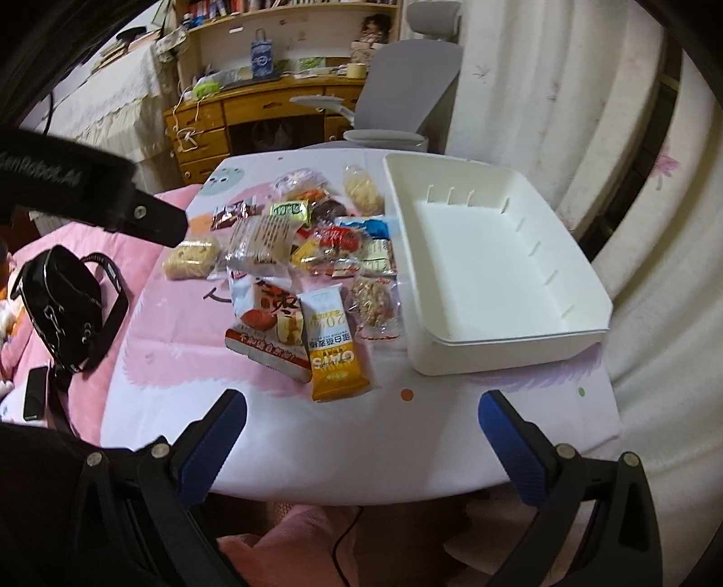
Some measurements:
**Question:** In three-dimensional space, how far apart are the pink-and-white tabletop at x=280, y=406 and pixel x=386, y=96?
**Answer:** Approximately 1.030 m.

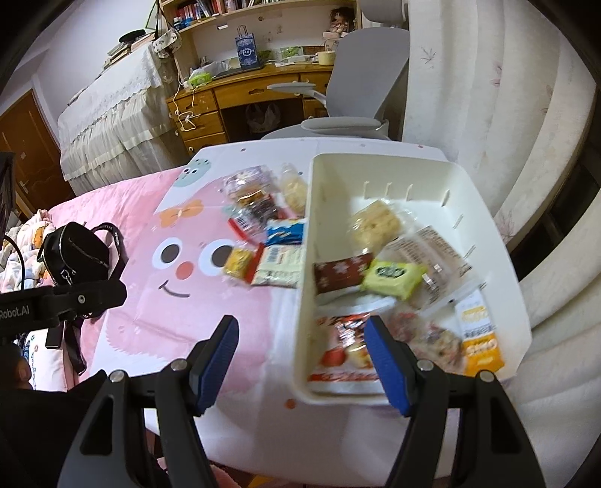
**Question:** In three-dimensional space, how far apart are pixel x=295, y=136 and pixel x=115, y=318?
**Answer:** Approximately 0.940 m.

